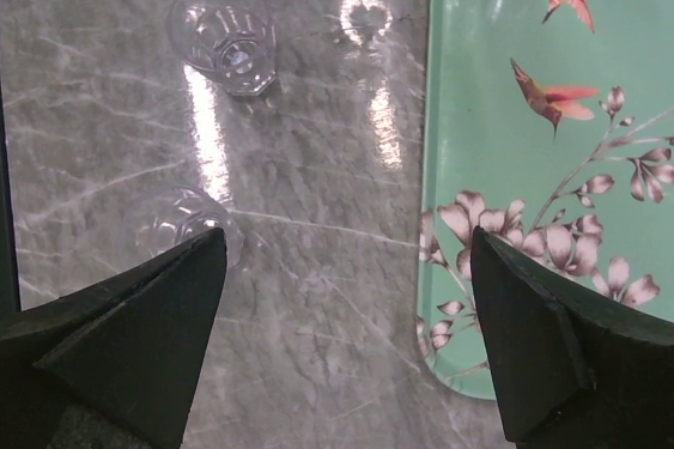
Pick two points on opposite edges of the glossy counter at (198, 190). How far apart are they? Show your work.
Real size: about 29.6 cm
Edges: (12, 207), (420, 170)
Apparent size = sqrt((420 - 12)^2 + (207 - 170)^2) = 410 px
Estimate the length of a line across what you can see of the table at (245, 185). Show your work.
Real size: about 29.6 cm
Edges: (12, 207), (419, 170)
Apparent size = sqrt((419 - 12)^2 + (207 - 170)^2) = 409 px
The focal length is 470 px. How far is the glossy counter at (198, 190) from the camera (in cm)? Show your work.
Distance from the camera = focal length * real size / apparent size = 470 * 29.6 / 410 = 33.9 cm
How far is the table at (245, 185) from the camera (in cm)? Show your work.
Distance from the camera = focal length * real size / apparent size = 470 * 29.6 / 409 = 34.0 cm
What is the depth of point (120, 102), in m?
0.349
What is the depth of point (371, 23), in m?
0.359
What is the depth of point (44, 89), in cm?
35.0
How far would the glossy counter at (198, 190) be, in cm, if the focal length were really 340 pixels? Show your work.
Distance from the camera = focal length * real size / apparent size = 340 * 29.6 / 410 = 24.5 cm
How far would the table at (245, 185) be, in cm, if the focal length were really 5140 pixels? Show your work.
Distance from the camera = focal length * real size / apparent size = 5140 * 29.6 / 409 = 372.0 cm
